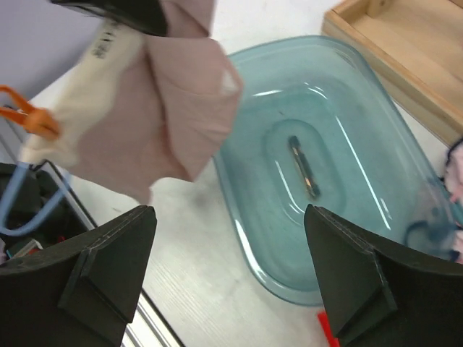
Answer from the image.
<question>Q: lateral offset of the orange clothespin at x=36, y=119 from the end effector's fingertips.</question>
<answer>Looks like 121 mm left.</answer>
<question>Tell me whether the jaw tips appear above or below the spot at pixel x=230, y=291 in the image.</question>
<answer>The jaw tips appear above the spot at pixel x=230, y=291 in the image.</answer>
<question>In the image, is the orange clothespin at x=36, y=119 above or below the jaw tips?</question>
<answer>In the image, the orange clothespin at x=36, y=119 is above the jaw tips.</answer>
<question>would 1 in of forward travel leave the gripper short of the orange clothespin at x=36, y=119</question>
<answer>yep</answer>
